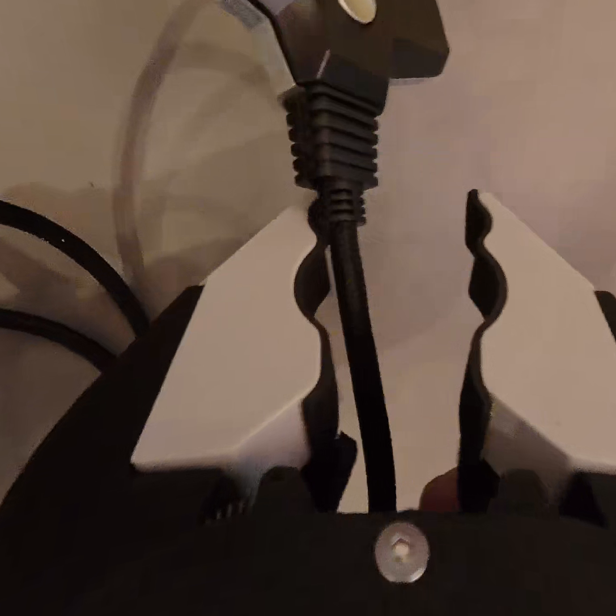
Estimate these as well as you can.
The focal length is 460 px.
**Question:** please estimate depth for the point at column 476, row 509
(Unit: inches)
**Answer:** Estimated at 8 in.

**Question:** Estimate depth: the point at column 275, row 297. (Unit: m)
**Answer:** Roughly 0.09 m.

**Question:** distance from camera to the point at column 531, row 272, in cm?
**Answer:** Roughly 9 cm.

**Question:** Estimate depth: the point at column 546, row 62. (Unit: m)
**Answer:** Depth: 0.17 m.

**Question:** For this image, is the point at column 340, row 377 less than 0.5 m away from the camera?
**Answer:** Yes.

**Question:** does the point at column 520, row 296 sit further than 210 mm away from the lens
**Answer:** No.

